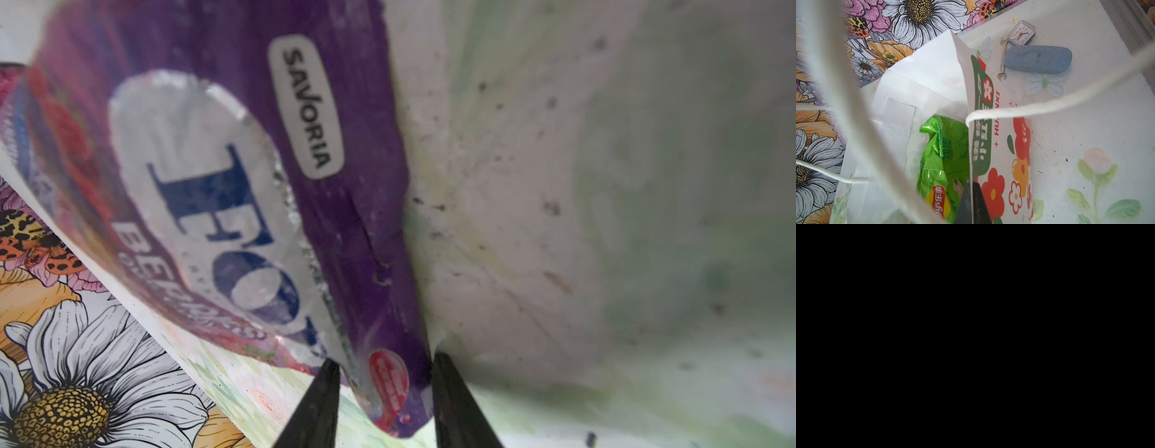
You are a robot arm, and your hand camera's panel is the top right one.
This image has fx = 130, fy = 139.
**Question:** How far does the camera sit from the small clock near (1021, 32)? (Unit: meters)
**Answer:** 0.364

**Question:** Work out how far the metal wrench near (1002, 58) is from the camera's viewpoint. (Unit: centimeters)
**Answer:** 39.6

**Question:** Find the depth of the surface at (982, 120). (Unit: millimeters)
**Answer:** 107

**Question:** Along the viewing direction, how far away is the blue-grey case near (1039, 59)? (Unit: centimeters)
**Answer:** 31.3

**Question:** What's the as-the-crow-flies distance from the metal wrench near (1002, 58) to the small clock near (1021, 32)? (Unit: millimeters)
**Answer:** 78

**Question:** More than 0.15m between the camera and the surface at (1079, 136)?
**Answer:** Yes.

